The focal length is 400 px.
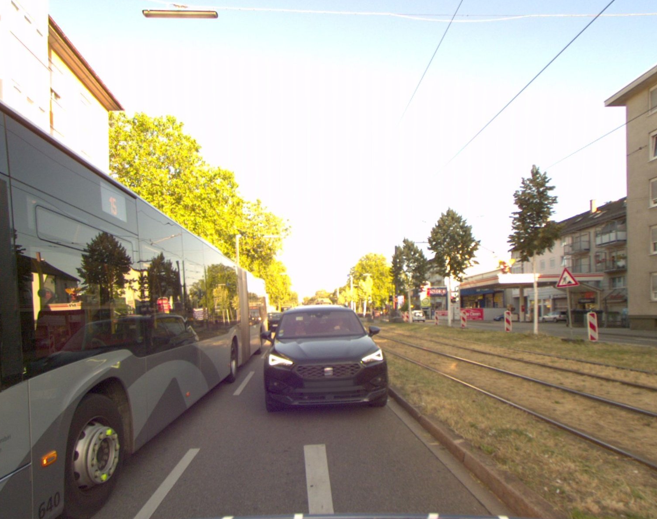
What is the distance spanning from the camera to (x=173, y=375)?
4620mm

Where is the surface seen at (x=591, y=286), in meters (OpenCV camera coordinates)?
(30.65, 3.54, 49.40)

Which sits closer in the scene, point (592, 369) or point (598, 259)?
point (592, 369)

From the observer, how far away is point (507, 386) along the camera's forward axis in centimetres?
804

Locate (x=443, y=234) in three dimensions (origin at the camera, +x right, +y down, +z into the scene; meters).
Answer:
(7.66, -1.47, 28.40)

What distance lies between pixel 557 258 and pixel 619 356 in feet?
171

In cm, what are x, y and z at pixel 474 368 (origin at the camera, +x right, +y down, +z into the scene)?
(379, 290, 1047)

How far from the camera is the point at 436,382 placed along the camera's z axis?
8.33 metres

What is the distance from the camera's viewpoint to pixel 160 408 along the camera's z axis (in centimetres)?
414

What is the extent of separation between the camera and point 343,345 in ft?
20.3

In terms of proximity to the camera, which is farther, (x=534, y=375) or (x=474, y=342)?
(x=474, y=342)

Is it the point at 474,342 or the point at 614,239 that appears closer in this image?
the point at 474,342

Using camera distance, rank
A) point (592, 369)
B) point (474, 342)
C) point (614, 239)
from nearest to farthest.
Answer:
1. point (592, 369)
2. point (474, 342)
3. point (614, 239)

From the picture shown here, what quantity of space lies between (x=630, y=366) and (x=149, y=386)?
11768 millimetres

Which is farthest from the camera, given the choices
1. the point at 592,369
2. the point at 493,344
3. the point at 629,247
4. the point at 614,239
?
the point at 614,239

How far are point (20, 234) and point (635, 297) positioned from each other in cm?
3115

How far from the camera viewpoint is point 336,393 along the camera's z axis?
5.31m

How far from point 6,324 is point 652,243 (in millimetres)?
30764

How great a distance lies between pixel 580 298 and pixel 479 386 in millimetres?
53587

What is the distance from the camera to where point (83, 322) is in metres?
5.43

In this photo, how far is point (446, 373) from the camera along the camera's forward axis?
31.8 feet

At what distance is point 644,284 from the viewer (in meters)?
25.2

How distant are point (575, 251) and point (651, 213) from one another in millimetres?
30620
